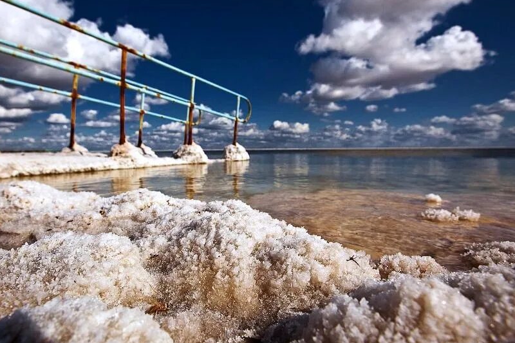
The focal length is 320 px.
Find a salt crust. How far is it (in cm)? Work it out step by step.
Position in the image: (450, 215)
Opposite edges: (421, 214), (479, 215)
Apparent size = √((479 − 421)² + (215 − 214)²) = 58 px
Real size ≈ 21.6 cm
Distance from the camera = focal length × real size / apparent size = 320 × 21.6 / 58 = 119.2 cm
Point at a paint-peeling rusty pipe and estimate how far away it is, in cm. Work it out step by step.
Position in the image: (123, 96)
Opposite edges: (121, 144), (123, 49)
Apparent size = √((123 − 121)² + (144 − 49)²) = 95 px
Real size ≈ 86.8 cm
Distance from the camera = focal length × real size / apparent size = 320 × 86.8 / 95 = 292.4 cm
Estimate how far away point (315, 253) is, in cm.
70.4
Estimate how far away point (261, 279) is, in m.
0.68
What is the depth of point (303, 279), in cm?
66.3
